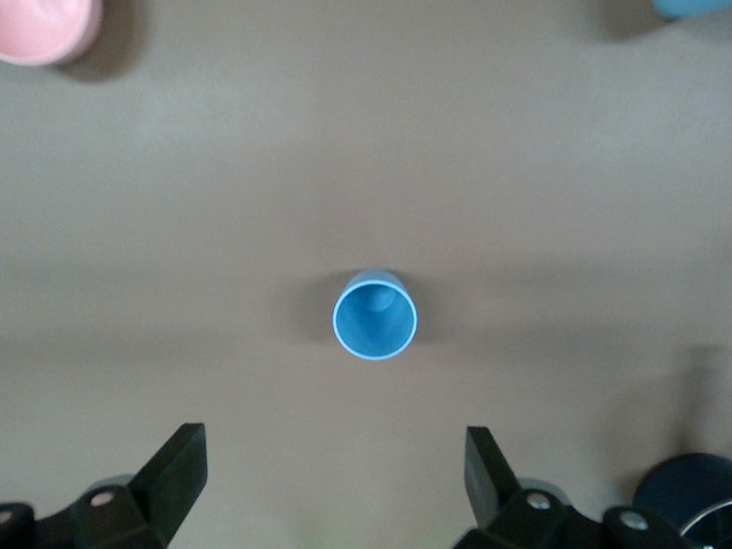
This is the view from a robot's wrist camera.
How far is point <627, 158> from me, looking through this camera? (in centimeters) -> Roughly 47.2 centimeters.
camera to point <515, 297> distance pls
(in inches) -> I'd estimate 20.1 inches.
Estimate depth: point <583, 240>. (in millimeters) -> Maybe 494 millimeters.
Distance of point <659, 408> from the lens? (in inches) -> About 21.3 inches from the camera.
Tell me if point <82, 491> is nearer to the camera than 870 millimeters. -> yep
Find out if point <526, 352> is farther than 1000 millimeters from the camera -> nope
